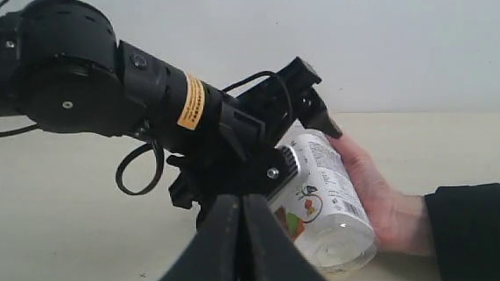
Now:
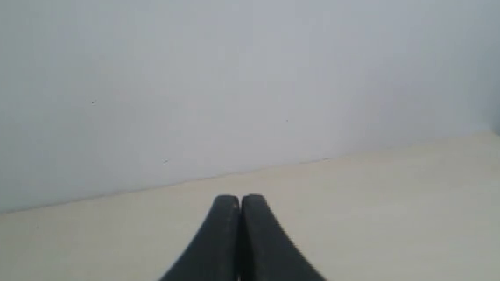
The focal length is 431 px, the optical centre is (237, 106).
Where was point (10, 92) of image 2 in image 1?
[208, 10]
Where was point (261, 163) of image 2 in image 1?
[446, 107]
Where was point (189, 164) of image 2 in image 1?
[365, 97]
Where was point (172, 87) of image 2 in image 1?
[360, 16]
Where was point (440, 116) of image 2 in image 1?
out of view
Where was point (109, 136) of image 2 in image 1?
[289, 60]
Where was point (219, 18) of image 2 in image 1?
out of view
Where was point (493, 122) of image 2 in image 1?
out of view
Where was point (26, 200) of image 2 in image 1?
hidden
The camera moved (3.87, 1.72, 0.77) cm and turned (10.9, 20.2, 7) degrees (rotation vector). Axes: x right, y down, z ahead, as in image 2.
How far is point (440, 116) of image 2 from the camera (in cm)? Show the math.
Match in image 1: out of view, so can't triangulate
Depth by eye ~ 73.2 cm
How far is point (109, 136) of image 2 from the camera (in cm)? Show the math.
Match in image 1: (289, 60)
Lens distortion: small
With the camera's turn undone = (289, 60) rotated by (-10.9, -20.2, -7) degrees = (134, 146)
Parallax in x = 134 - 109 = 25 px
Pixels from centre = 134 - 237 = -103 px
Depth = (focal length * move right - pixels from centre * move ahead) / parallax = (431 * 3.87 - (-103) * 0.77) / 25 = (1667.97 - (-79.31)) / 25 = 1747.28 / 25 = 69.9 cm
